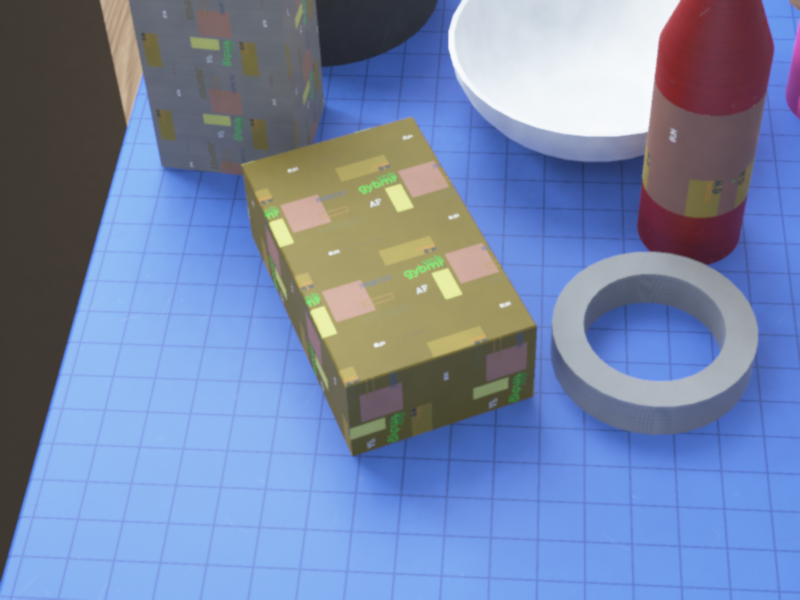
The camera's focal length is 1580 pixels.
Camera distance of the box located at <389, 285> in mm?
825 millimeters.
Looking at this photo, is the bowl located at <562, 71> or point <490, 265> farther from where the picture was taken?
The bowl located at <562, 71>.
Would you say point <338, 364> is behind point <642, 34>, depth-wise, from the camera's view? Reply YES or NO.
NO.
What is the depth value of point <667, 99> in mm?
832 millimeters.
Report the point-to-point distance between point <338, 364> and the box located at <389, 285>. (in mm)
58 millimeters.
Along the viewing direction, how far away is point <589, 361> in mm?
833 millimeters.
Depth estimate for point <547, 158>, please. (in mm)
972 millimeters.
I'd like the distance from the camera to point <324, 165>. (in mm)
887 millimeters.
